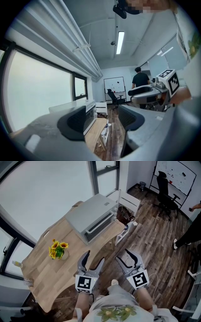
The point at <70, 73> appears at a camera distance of five feet.
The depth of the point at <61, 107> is one foot.
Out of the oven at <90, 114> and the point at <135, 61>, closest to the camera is the oven at <90, 114>.
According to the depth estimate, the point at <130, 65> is nine feet from the camera.
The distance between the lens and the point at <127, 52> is nine feet.
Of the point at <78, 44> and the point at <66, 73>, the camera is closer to the point at <78, 44>.
